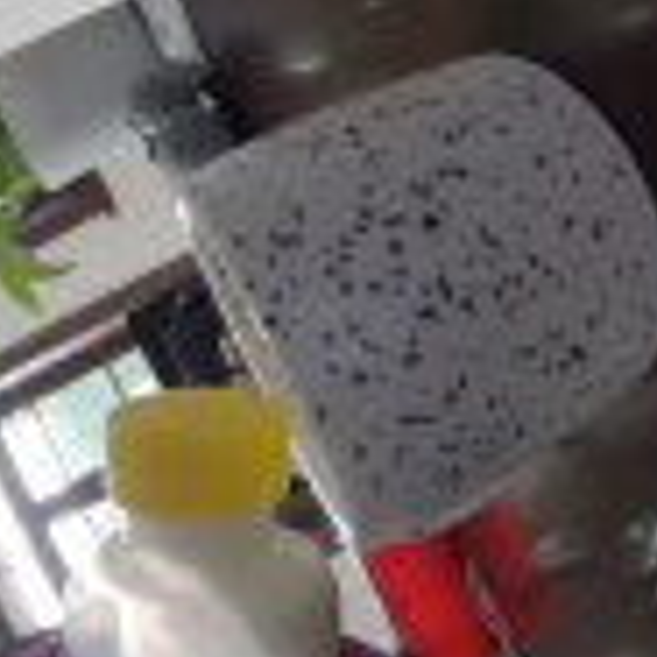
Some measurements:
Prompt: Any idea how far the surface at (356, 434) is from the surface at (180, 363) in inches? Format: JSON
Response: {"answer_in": 36.1}

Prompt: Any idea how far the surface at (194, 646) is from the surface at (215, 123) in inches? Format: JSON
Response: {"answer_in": 14.6}

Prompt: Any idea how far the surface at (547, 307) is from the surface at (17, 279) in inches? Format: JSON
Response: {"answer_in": 25.7}

